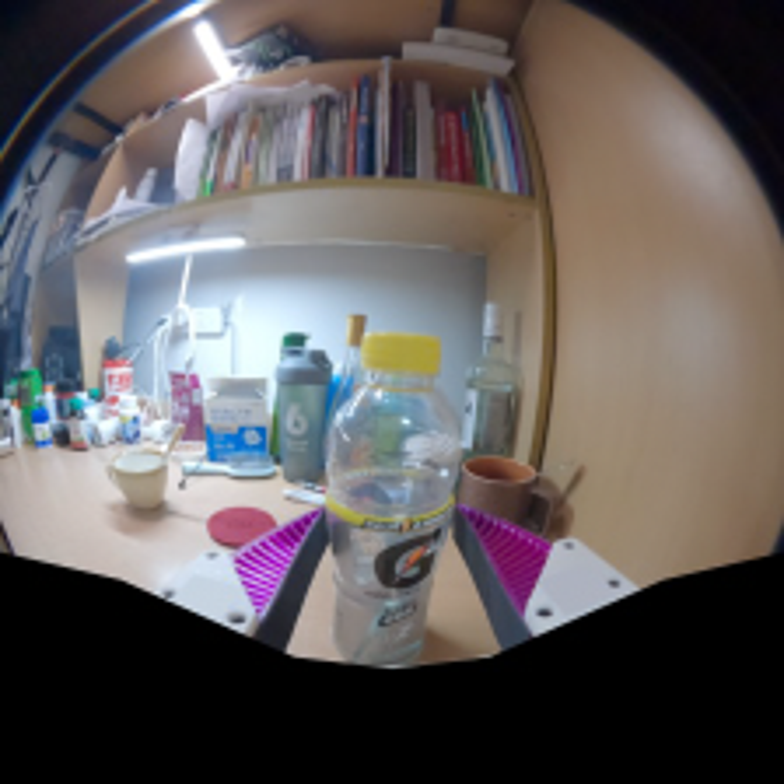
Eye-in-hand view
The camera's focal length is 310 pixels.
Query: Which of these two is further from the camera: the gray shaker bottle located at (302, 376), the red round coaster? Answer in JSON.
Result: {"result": "gray shaker bottle"}
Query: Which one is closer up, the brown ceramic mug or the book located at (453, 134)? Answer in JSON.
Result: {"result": "brown ceramic mug"}
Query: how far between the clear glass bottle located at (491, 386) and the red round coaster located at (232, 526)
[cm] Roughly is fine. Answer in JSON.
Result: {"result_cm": 42}
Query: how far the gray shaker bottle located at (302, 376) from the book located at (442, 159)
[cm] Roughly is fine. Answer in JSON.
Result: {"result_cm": 43}
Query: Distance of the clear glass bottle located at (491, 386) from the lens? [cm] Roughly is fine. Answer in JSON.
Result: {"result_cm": 45}
